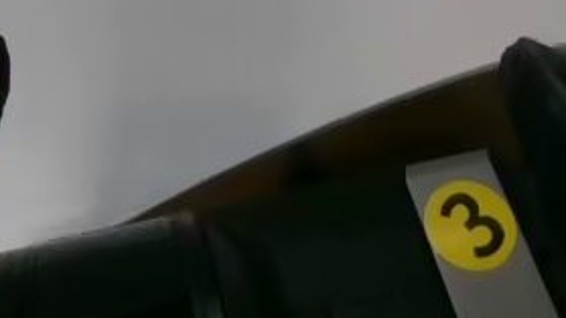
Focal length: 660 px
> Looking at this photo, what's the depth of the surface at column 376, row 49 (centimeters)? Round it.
I'd estimate 42 cm.
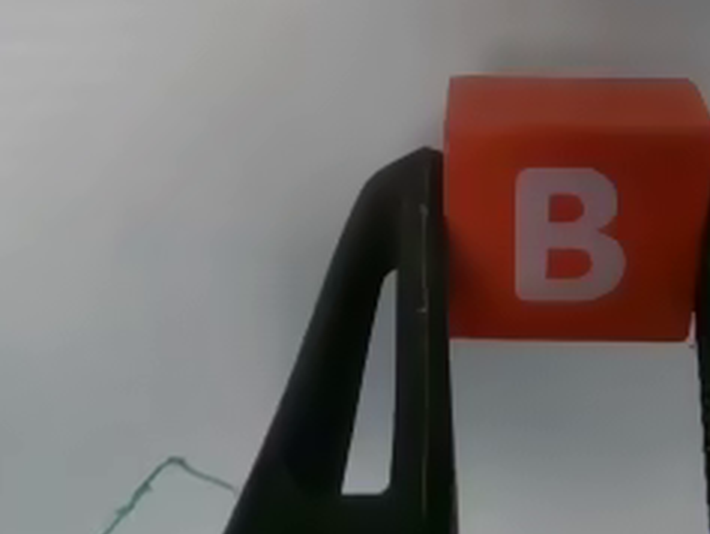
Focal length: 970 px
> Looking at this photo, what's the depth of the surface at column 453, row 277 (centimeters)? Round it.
I'd estimate 11 cm.
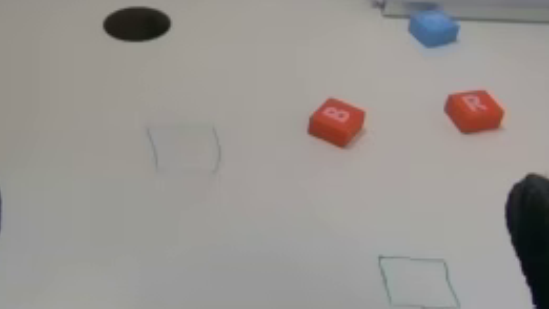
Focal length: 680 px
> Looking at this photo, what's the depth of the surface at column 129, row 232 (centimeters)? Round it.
I'd estimate 41 cm.
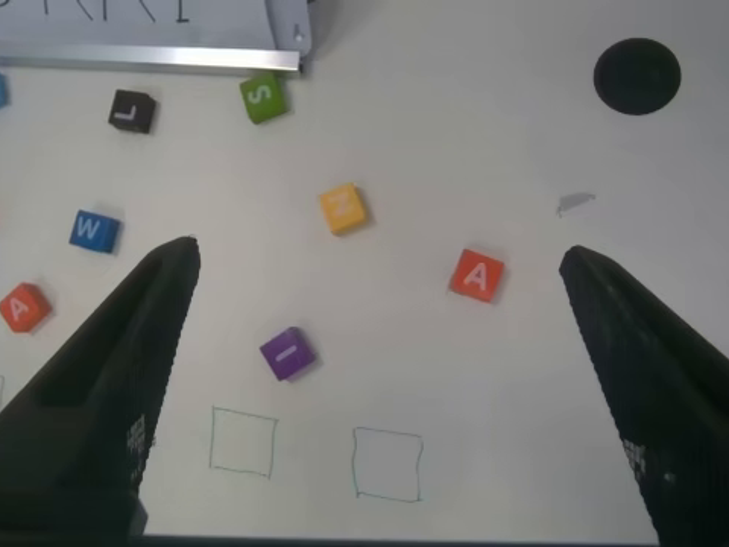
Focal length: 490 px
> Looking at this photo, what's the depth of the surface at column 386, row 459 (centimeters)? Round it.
I'd estimate 36 cm.
